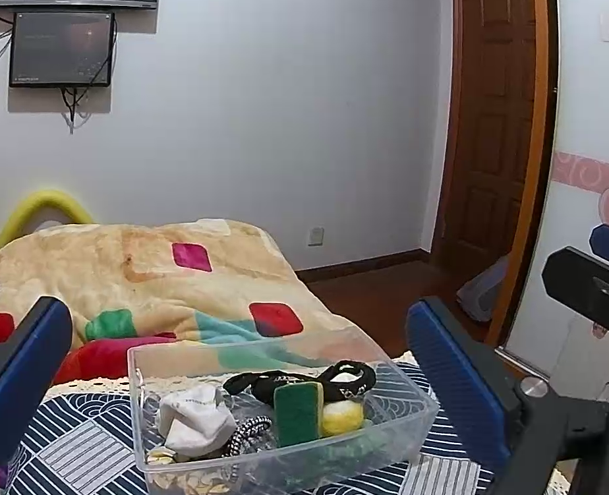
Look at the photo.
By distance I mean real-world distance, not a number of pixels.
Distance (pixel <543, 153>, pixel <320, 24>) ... 1.15 meters.
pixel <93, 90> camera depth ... 1.28 meters.
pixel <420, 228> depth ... 2.52 meters.
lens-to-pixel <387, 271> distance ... 2.37 meters.
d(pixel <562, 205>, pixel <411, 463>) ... 1.17 meters.
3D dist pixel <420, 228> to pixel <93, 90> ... 2.02 meters.
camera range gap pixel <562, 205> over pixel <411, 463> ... 0.82 meters.
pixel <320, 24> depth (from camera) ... 1.68 meters.
